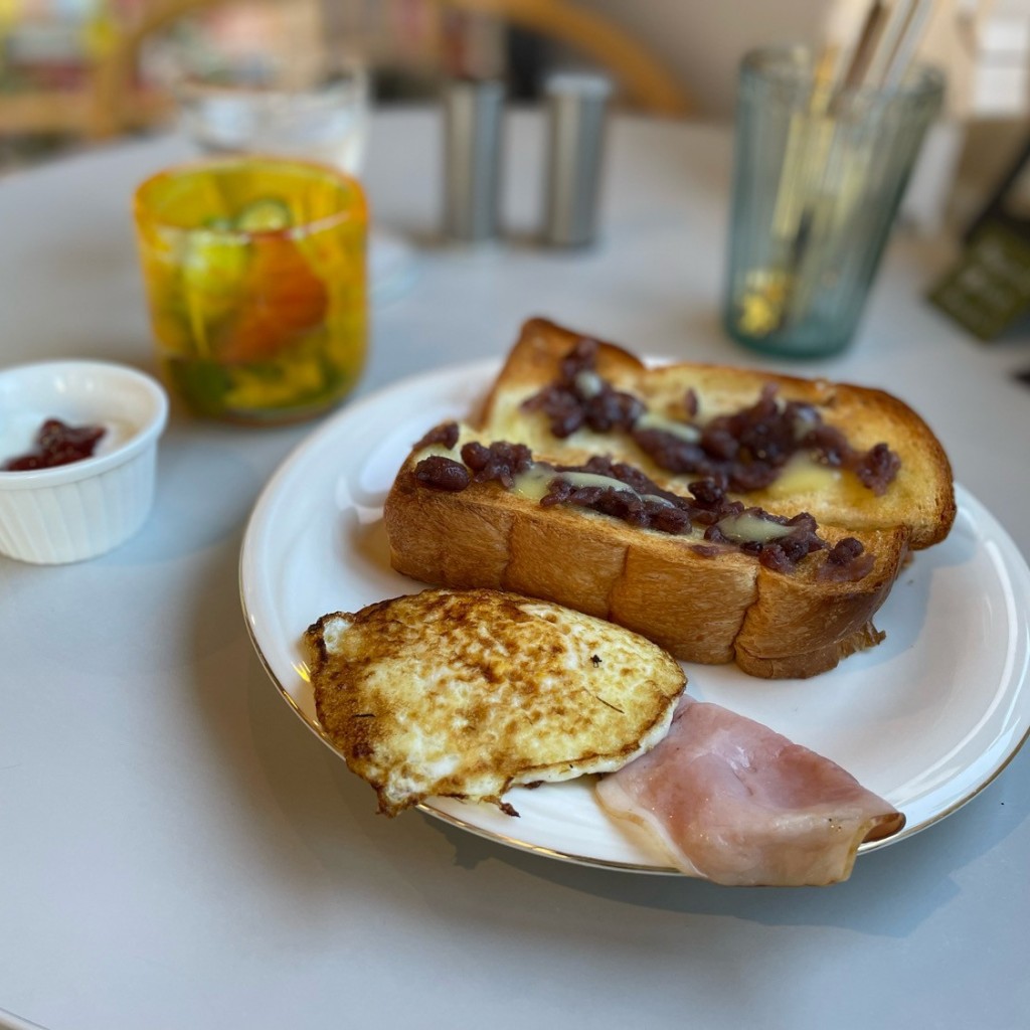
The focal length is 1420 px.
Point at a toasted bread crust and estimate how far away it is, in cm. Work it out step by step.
Position in the image: (673, 562)
Edges: (388, 497), (940, 538)
Apparent size = √((940 − 388)² + (538 − 497)²) = 554 px
Real size ≈ 15.9 cm
Distance from the camera = focal length × real size ÷ apparent size = 1420 × 15.9 ÷ 554 = 40.8 cm
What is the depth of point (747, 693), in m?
0.388
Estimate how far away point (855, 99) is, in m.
0.507
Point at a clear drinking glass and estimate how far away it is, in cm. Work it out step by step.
Position in the image: (816, 199)
Edges: (776, 353), (841, 94)
Apparent size = √((841 − 776)² + (353 − 94)²) = 267 px
Real size ≈ 10.2 cm
Distance from the camera = focal length × real size ÷ apparent size = 1420 × 10.2 ÷ 267 = 54.2 cm
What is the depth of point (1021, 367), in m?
0.570
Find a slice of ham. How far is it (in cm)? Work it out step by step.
Position in the image: (745, 803)
Edges: (604, 778), (896, 831)
Apparent size = √((896 − 604)² + (831 − 778)²) = 297 px
Real size ≈ 7.2 cm
Distance from the camera = focal length × real size ÷ apparent size = 1420 × 7.2 ÷ 297 = 34.4 cm
